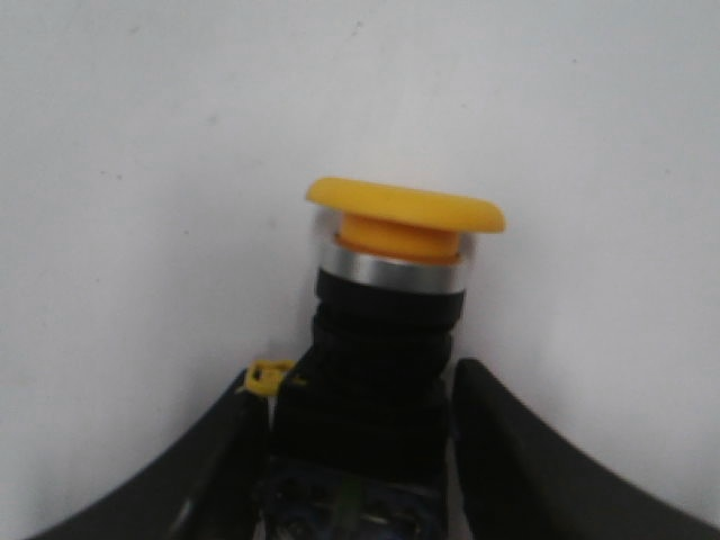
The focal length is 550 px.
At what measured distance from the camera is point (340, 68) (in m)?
0.124

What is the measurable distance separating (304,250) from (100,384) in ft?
0.190

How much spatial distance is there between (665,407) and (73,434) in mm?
139

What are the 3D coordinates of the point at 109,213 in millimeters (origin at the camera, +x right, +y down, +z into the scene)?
(-57, -10, 128)

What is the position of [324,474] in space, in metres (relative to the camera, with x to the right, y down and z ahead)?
(-0.006, 0.038, 0.097)

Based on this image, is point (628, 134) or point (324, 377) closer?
point (324, 377)

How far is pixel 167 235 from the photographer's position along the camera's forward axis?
5.04 inches

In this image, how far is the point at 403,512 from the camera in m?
0.096

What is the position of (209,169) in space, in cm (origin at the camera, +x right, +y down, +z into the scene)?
(-3.3, -2.0, 12.6)

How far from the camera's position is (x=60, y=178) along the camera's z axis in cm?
12.7

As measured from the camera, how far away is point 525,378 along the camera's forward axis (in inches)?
5.11

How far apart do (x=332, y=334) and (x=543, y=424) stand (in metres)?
0.038

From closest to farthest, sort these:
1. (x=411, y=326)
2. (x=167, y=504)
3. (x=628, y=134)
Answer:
(x=167, y=504)
(x=411, y=326)
(x=628, y=134)

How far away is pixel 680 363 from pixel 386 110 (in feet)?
0.292

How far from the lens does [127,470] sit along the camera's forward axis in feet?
0.437

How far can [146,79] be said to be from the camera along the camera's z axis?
4.91 inches

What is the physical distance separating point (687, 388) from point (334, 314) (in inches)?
3.45

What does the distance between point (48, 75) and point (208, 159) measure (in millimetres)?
40

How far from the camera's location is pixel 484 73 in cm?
12.3

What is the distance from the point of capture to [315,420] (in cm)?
9.6

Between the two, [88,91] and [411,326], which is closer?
[411,326]

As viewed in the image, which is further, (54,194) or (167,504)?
(54,194)

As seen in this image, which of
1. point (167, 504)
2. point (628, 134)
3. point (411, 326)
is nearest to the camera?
point (167, 504)
